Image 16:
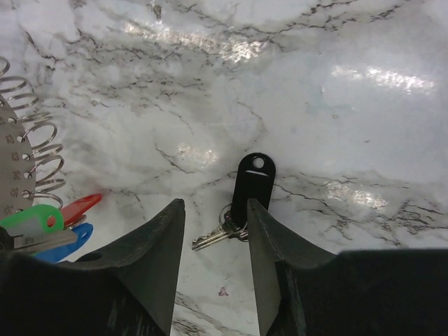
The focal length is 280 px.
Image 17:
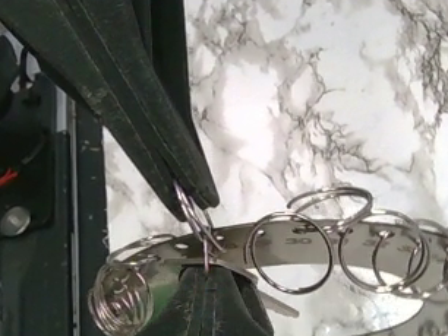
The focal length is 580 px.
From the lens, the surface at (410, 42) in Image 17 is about 51.3 cm away.
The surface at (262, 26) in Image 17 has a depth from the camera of 58.0 cm.
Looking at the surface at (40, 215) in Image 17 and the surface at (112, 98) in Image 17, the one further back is the surface at (40, 215) in Image 17.
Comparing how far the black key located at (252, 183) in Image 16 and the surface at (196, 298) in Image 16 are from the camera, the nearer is the black key located at (252, 183) in Image 16.
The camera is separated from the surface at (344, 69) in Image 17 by 51.8 cm.
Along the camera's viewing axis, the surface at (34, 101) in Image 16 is 18.8 cm out.
